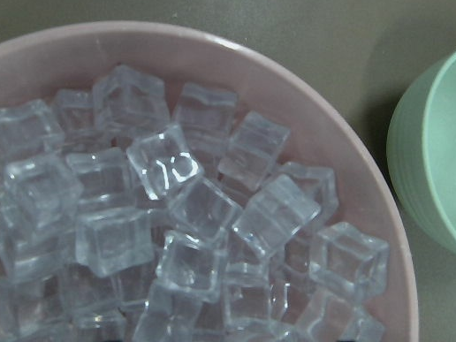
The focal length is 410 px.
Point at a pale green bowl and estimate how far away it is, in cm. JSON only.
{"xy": [424, 189], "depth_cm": 21.4}
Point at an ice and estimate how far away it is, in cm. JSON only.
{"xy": [347, 258], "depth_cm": 16.2}
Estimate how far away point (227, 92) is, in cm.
16.7
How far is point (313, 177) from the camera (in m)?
0.17
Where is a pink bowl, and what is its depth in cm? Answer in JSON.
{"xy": [24, 68], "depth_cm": 13.4}
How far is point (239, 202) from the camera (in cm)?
17.5
